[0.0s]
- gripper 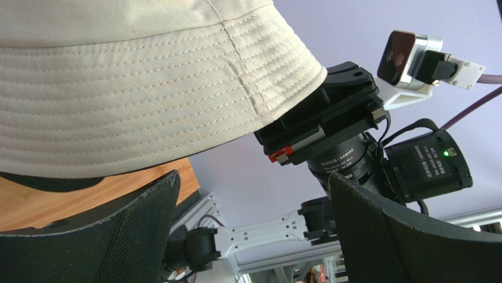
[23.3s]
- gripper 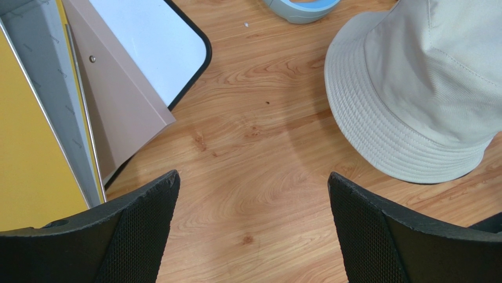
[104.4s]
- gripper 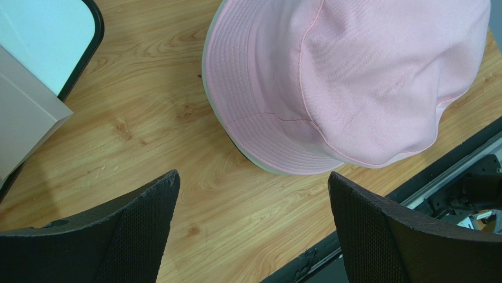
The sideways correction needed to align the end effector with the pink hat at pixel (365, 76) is 76 mm right.
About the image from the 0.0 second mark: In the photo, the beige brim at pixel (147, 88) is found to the left of the gripper.
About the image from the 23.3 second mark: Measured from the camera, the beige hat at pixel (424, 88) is 251 mm away.
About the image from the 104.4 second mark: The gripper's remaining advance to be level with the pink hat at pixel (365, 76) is 65 mm.
